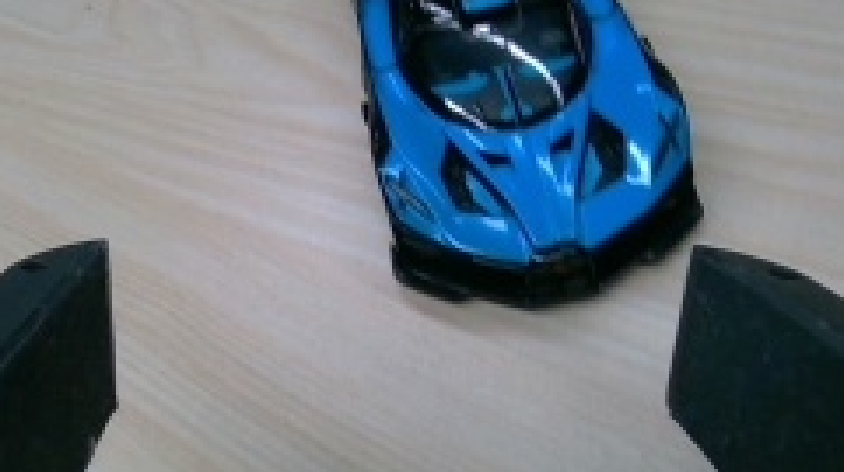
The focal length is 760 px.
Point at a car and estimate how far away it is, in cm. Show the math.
Location: (523, 110)
Edge pixels: (366, 98), (644, 42)
Apparent size = √((644 - 366)² + (98 - 42)²) = 284 px
True size ≈ 6.3 cm
Distance from the camera = focal length × true size / apparent size = 760 × 6.3 / 284 = 16.9 cm
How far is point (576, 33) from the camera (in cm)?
17.2
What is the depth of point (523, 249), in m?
0.154
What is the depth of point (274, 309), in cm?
17.7
